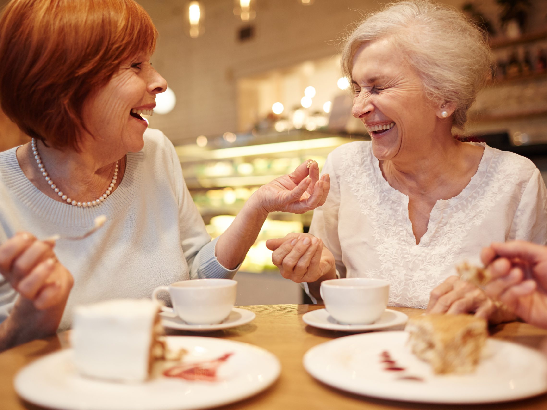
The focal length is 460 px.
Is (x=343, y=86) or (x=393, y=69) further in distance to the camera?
(x=343, y=86)

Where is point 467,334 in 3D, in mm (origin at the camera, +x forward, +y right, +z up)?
(754, 318, -212)

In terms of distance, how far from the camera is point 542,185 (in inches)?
61.0

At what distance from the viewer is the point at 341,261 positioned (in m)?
1.82

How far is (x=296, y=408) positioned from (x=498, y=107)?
5624 millimetres

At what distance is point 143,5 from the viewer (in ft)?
25.5

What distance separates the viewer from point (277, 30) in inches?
299

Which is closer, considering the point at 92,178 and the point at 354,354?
the point at 354,354

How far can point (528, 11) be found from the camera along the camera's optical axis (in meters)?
5.14

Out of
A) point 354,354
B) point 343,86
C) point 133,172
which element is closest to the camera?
point 354,354

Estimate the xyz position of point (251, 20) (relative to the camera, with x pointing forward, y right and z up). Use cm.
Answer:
(796, -38, 319)

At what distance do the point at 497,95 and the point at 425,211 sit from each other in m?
4.47

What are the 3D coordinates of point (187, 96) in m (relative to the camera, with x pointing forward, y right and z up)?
(9.04, -1.69, 2.13)

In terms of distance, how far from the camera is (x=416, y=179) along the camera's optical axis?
5.60ft

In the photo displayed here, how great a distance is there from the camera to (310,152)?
3764 mm

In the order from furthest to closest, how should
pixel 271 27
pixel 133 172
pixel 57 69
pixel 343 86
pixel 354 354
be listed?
pixel 271 27 → pixel 343 86 → pixel 133 172 → pixel 57 69 → pixel 354 354

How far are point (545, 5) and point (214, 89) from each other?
5411 millimetres

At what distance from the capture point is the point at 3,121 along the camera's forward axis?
2080mm

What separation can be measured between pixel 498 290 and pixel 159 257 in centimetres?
97

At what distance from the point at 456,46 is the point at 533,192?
1.87ft

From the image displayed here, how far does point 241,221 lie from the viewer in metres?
1.41

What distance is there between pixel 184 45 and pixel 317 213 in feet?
26.7

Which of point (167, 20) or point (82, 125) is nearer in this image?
point (82, 125)
